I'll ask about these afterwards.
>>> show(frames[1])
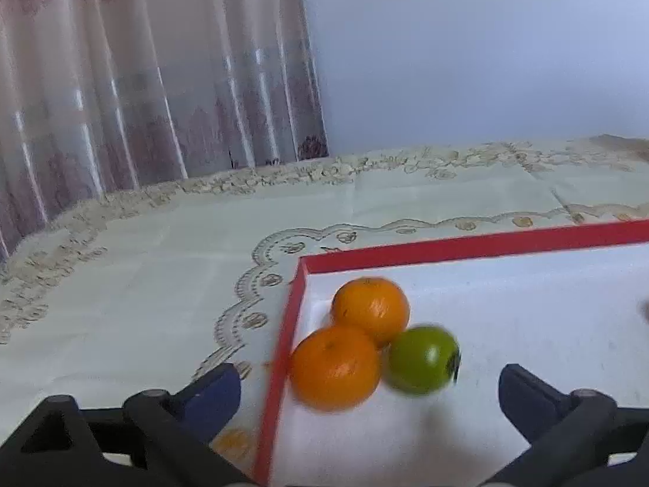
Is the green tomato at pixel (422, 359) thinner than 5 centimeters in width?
Yep
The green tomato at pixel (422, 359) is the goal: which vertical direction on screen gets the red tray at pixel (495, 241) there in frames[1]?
Down
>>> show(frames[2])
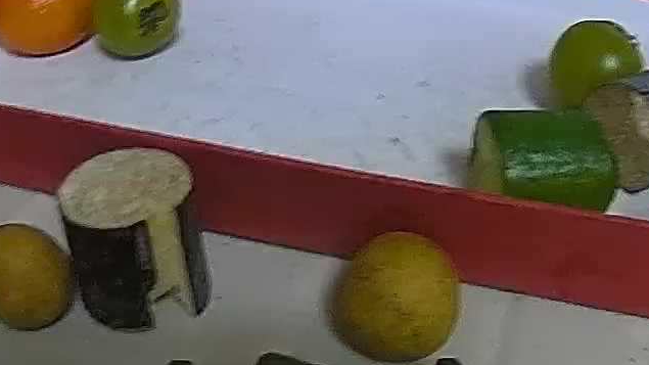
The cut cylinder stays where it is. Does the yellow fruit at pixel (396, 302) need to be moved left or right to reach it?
Left
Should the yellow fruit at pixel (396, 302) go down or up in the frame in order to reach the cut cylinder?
Up
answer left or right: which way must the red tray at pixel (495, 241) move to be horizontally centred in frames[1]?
Left
